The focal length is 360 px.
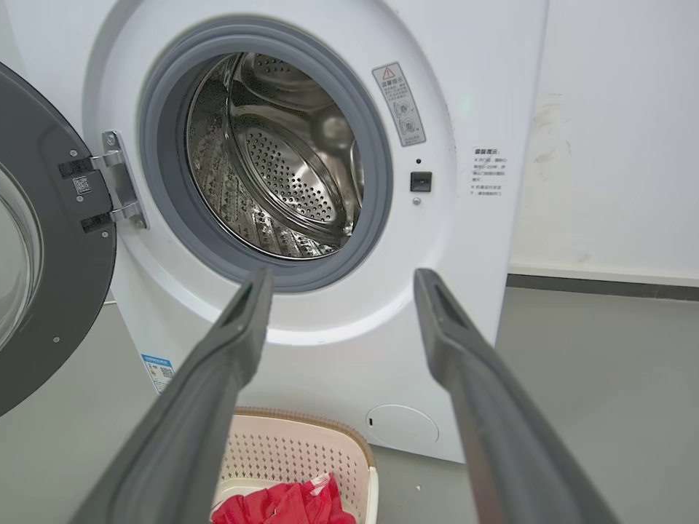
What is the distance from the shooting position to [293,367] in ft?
1.867

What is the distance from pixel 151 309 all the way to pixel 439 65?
554 millimetres

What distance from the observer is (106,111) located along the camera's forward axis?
0.457m

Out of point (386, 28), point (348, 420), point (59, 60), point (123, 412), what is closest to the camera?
point (386, 28)

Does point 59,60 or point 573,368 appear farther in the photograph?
point 573,368

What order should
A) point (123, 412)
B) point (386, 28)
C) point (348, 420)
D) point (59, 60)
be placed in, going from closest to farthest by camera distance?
point (386, 28) → point (59, 60) → point (348, 420) → point (123, 412)

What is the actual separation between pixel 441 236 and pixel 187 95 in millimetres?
371

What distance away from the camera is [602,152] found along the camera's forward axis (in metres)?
0.839

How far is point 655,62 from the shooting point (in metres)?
0.735

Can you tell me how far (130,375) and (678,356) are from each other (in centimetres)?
123.4

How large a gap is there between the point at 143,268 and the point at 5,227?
0.625 feet

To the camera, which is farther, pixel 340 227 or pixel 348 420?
pixel 340 227

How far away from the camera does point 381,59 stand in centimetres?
34.8

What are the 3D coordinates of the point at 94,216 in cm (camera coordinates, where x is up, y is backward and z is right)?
(6.0, -46.5, -34.0)

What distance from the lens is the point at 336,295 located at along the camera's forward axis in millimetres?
500

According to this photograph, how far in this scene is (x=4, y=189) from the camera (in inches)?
14.73

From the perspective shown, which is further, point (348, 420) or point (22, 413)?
point (22, 413)

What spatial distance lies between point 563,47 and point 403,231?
25.95 inches

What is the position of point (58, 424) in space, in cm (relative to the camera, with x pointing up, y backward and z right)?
(-34.1, -71.7, -60.8)

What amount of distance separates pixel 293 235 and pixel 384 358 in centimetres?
41.7

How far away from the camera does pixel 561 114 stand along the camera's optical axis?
2.704ft

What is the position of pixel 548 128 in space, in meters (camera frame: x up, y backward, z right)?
(0.308, -0.843, 0.457)

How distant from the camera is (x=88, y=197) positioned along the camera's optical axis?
17.87 inches
